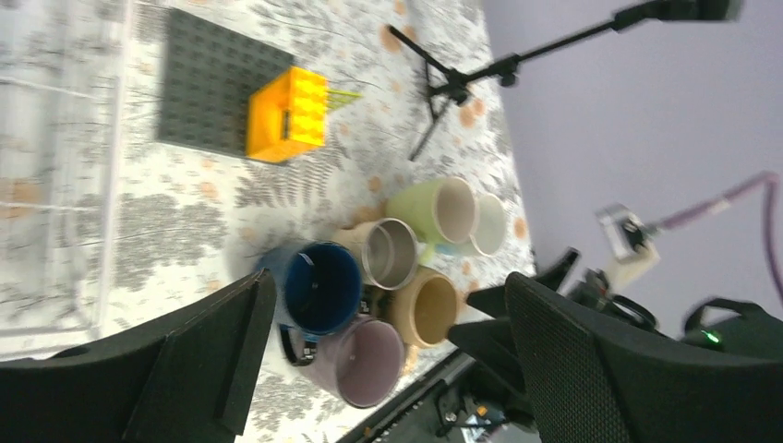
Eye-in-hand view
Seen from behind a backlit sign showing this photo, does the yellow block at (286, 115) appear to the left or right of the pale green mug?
right

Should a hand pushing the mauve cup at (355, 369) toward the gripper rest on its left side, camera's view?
yes

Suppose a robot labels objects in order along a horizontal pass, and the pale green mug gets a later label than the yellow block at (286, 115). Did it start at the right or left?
left

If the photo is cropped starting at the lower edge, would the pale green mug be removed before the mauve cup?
no

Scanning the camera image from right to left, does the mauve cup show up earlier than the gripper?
no

